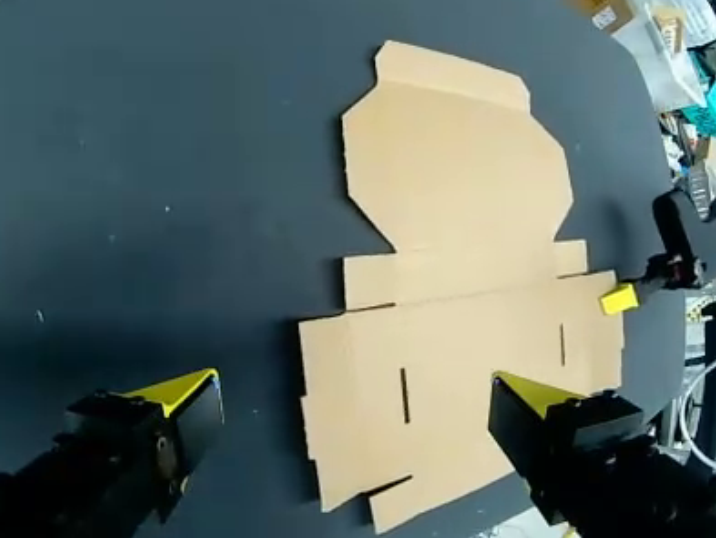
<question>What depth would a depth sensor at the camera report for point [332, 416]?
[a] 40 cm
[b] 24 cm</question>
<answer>[b]</answer>
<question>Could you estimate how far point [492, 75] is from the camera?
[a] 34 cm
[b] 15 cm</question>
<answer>[a]</answer>
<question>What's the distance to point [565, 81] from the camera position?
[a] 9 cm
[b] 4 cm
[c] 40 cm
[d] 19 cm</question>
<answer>[c]</answer>
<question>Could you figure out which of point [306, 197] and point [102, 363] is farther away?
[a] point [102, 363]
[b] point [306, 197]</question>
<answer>[b]</answer>
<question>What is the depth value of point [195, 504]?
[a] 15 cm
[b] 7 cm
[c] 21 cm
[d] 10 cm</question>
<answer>[c]</answer>
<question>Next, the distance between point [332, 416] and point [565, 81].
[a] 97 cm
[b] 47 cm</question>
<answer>[b]</answer>
